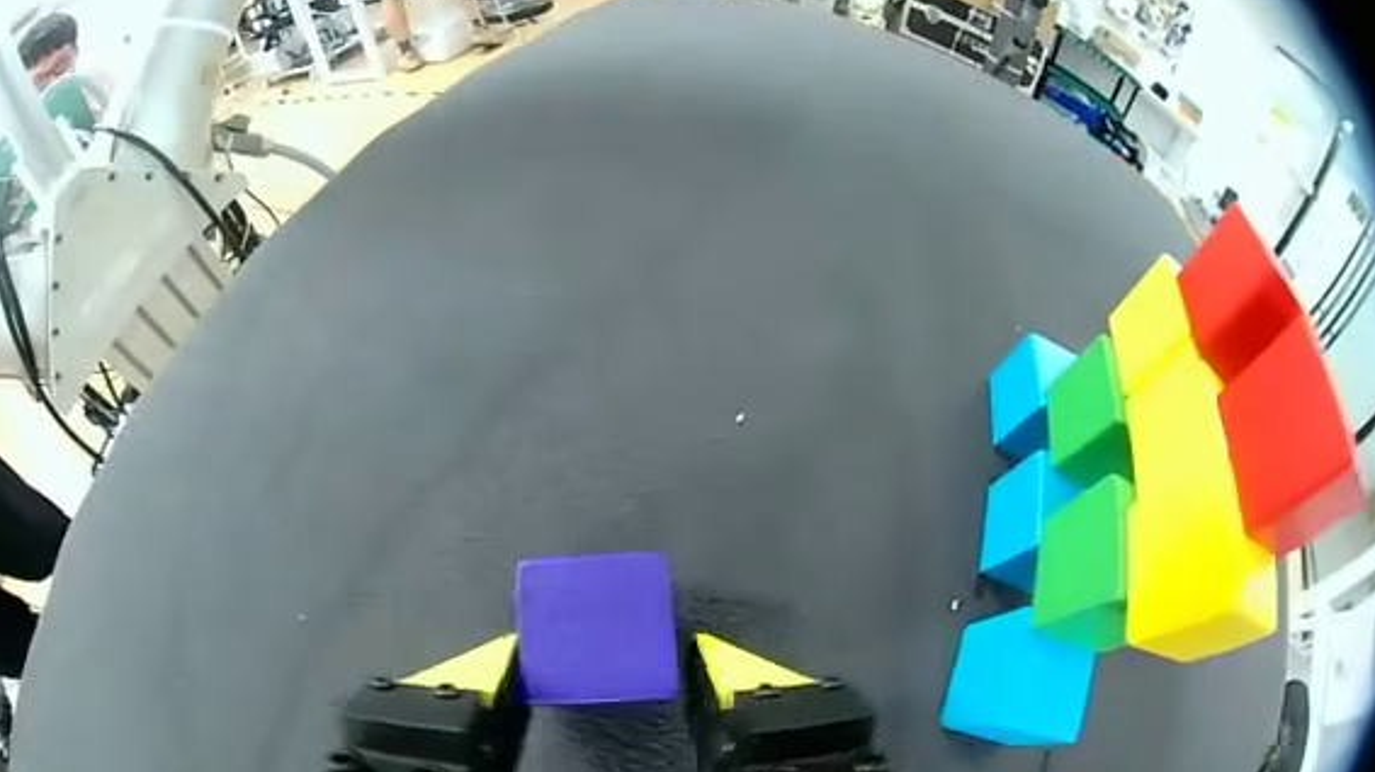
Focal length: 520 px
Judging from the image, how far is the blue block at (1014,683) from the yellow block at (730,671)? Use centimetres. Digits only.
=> 7.1
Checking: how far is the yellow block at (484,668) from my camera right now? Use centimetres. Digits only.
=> 8.6
